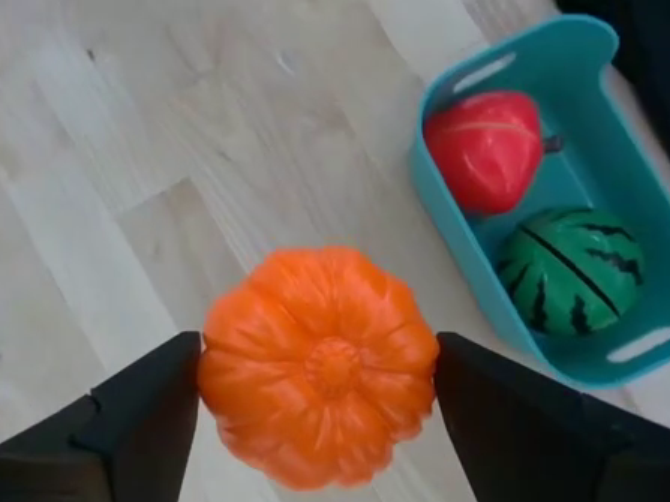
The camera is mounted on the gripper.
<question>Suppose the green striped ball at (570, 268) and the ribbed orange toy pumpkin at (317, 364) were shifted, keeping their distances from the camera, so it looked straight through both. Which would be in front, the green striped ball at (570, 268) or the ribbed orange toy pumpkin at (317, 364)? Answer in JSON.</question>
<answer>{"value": "the ribbed orange toy pumpkin"}</answer>
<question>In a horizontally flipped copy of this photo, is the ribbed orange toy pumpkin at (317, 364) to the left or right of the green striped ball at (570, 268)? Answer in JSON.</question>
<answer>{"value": "right"}</answer>
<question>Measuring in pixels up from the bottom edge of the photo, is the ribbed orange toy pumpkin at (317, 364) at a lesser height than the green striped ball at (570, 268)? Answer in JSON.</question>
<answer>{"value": "yes"}</answer>
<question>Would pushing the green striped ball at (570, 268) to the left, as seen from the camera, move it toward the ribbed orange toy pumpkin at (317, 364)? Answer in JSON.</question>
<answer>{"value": "yes"}</answer>
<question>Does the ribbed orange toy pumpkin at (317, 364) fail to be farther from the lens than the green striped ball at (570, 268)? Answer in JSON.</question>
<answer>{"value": "yes"}</answer>
